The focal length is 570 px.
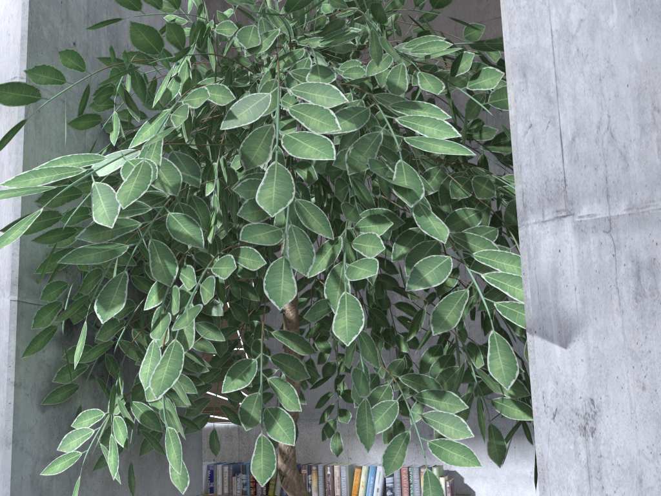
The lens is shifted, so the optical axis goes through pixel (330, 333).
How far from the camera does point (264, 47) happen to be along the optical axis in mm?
683

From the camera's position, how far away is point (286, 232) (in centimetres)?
63

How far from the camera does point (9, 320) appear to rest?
866mm

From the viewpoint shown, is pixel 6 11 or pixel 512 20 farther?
pixel 6 11

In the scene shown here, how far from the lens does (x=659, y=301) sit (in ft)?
1.77

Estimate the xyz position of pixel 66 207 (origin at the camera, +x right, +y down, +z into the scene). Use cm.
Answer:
(-46, -22, 98)

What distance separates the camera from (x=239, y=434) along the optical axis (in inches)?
179

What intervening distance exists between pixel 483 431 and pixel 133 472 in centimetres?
57

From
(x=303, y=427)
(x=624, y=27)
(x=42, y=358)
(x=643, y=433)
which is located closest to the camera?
(x=643, y=433)

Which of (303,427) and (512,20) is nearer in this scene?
(512,20)

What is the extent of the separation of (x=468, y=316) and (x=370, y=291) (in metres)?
2.89

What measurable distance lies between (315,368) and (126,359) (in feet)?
1.46

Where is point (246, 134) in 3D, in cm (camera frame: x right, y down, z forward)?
(-16, -39, 110)

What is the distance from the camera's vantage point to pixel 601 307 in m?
0.56

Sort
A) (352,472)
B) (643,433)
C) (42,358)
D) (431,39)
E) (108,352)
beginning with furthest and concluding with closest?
(352,472)
(108,352)
(42,358)
(431,39)
(643,433)

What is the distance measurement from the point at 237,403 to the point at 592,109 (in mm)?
912

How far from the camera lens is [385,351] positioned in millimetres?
4177

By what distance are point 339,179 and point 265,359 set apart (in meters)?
0.26

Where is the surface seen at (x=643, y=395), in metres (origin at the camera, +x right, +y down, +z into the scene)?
(0.30, 0.06, 0.54)

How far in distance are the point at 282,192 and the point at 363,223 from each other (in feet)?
0.39

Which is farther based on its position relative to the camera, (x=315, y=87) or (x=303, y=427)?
(x=303, y=427)

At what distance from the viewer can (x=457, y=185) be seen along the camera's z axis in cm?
82

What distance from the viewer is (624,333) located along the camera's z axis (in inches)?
21.6
